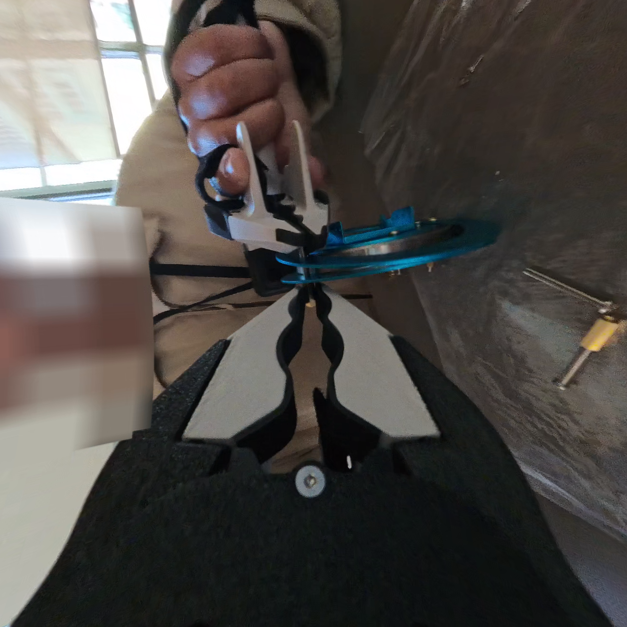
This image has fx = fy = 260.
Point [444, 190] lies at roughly 0.175 m from the camera.
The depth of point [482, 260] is 0.161 m.
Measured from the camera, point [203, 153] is 0.180 m away.
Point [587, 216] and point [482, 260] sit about 0.053 m from each other.
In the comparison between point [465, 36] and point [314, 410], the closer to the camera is point [465, 36].
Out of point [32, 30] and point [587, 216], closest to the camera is point [587, 216].
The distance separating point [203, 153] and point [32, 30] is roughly 3.134 m.
